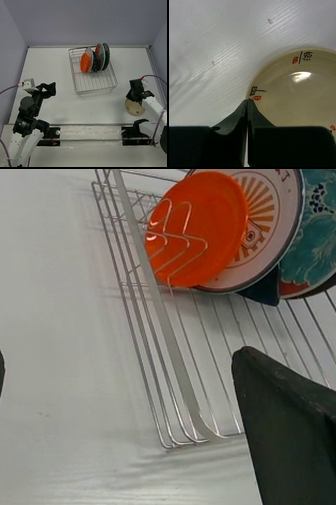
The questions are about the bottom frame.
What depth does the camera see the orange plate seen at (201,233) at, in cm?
Around 51.2cm.
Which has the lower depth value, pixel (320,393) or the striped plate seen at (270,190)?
Pixel (320,393).
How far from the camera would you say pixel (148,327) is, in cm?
Around 50.6cm.
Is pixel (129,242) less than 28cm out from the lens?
No.
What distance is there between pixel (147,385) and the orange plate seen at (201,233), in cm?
Around 19.7cm.
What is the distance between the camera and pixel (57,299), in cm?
Around 45.9cm.
